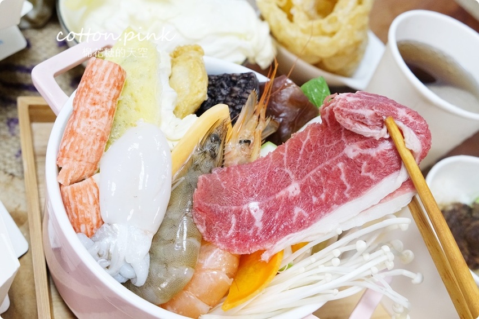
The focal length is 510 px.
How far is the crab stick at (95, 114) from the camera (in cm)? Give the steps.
Edge pixels: (107, 60), (69, 185)
Actual size ≈ 7.3 cm
Size in the image = √((107 - 69)² + (185 - 60)²) = 131 px
Distance from the camera = focal length × actual size / size in the image = 510 × 7.3 / 131 = 28.4 cm
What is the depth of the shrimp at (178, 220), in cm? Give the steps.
Edge pixels: (228, 120), (147, 301)
Actual size ≈ 10.4 cm
Size in the image = √((228 - 147)² + (301 - 120)²) = 198 px
Distance from the camera = focal length × actual size / size in the image = 510 × 10.4 / 198 = 26.8 cm
